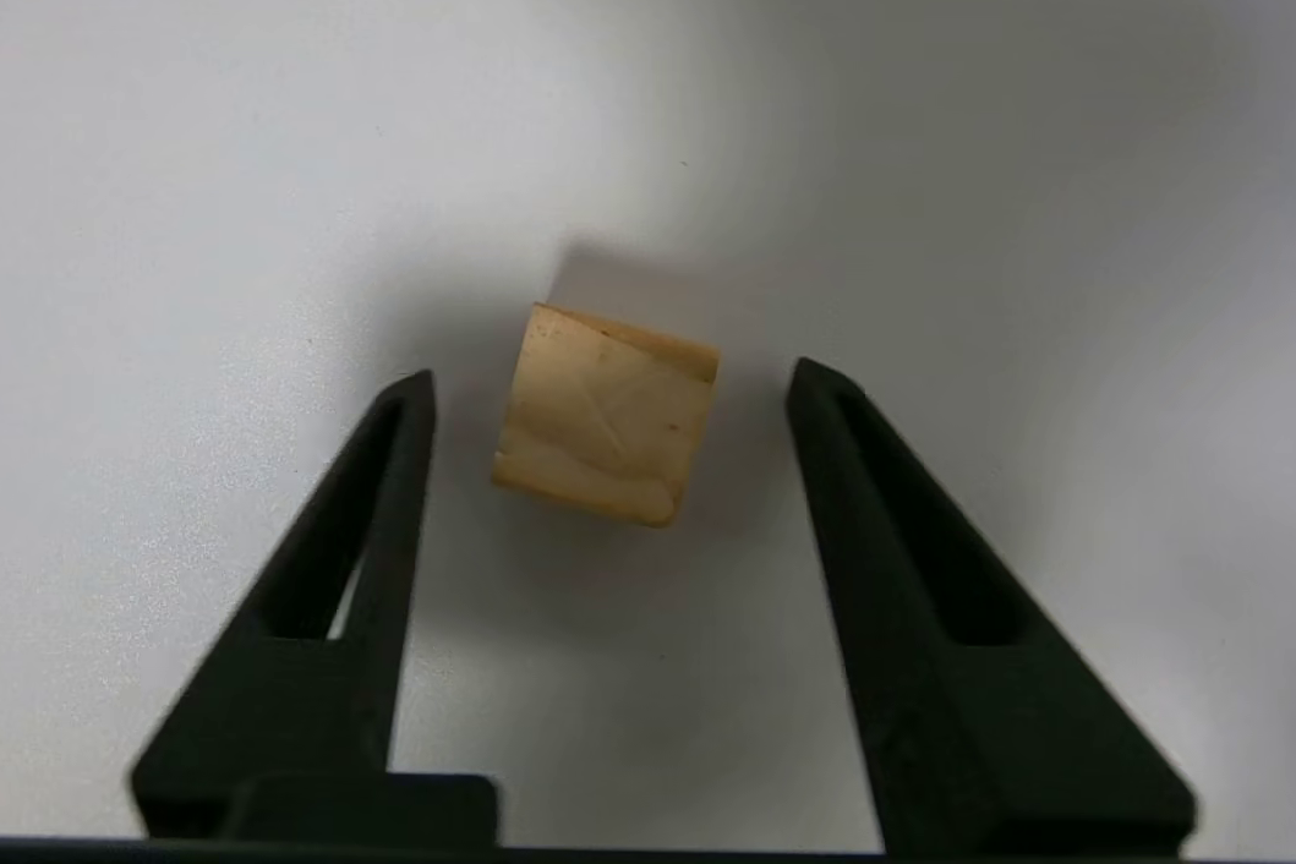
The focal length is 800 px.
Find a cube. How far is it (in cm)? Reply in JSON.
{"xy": [606, 411], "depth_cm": 10.4}
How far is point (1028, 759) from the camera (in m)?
0.068
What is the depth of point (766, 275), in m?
0.127
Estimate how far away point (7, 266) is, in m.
0.134
